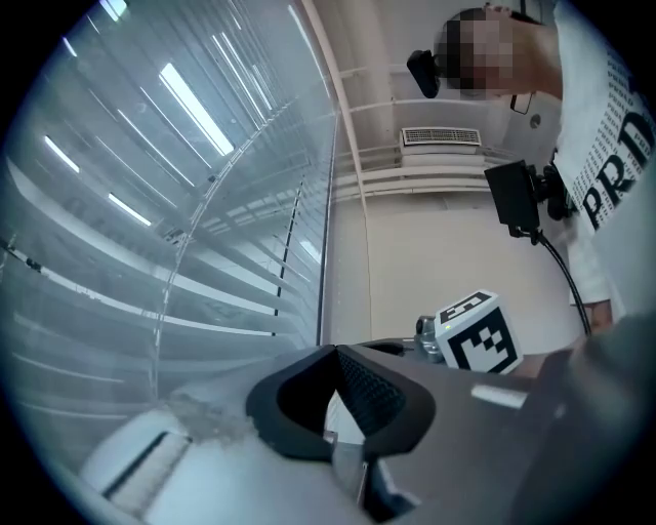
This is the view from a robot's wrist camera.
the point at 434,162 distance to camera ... 1.455 m
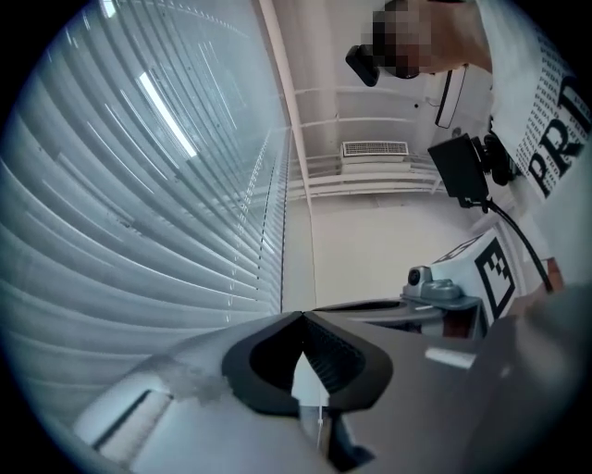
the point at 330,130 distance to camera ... 1.797 m
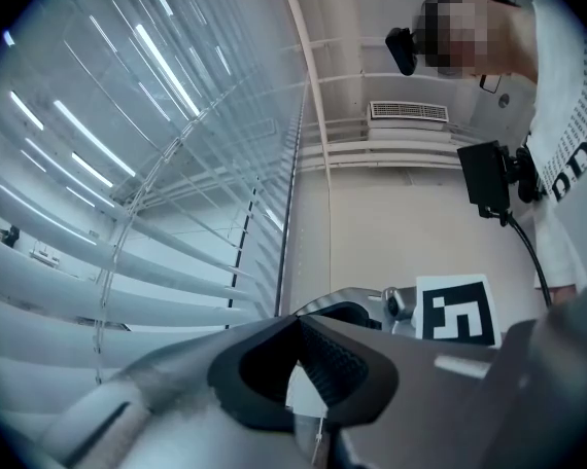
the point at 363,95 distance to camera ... 1.465 m
